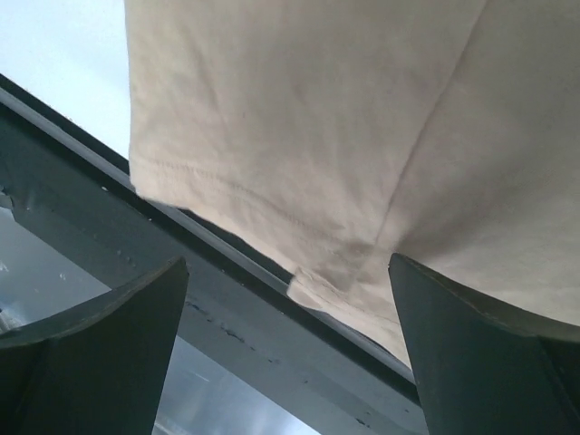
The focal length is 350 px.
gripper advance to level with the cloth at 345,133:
3 cm
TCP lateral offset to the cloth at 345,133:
2 cm right
